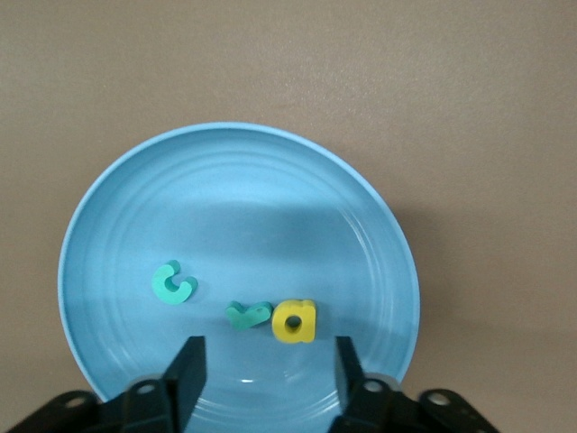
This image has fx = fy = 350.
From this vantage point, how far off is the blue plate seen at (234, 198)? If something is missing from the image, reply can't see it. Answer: 20.0 cm from the camera.
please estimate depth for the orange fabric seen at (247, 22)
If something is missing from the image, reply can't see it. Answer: can't see it
